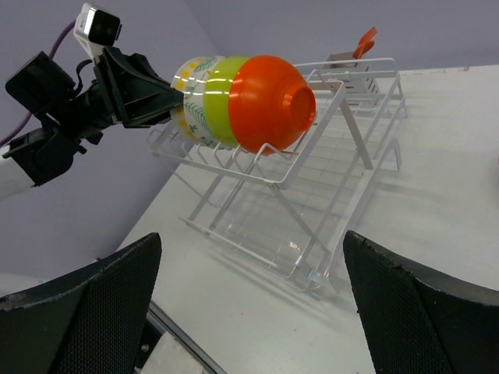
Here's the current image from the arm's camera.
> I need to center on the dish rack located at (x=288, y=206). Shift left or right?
The answer is right.
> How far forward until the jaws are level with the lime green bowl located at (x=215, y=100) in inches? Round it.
8 inches along the approach axis.
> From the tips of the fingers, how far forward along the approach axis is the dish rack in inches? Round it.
Roughly 5 inches ahead of the tips.
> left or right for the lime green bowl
That's left.
